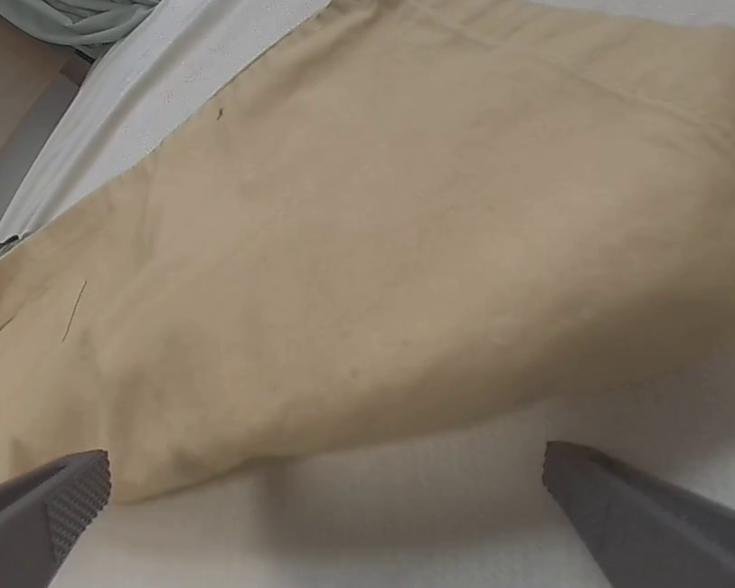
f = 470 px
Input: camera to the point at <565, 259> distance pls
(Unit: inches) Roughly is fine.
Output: About 3 in.
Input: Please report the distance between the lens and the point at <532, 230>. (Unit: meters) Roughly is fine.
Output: I'd say 0.08 m.
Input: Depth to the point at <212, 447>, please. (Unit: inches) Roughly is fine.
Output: It's about 4 in away.
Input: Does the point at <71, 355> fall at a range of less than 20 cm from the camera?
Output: Yes
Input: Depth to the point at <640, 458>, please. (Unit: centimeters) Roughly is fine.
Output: Close to 8 cm.
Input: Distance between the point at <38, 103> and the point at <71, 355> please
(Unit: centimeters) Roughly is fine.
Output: The distance is about 118 cm.
